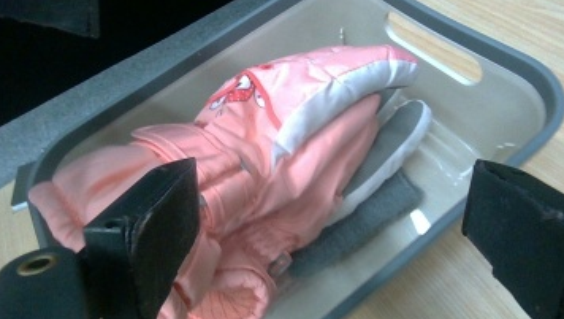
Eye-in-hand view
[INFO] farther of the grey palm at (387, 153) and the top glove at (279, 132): grey palm
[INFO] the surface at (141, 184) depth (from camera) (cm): 7.9
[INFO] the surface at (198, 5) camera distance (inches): 53.0
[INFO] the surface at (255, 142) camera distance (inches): 6.4
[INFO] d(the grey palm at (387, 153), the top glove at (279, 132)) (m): 0.083
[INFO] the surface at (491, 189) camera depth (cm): 8.1
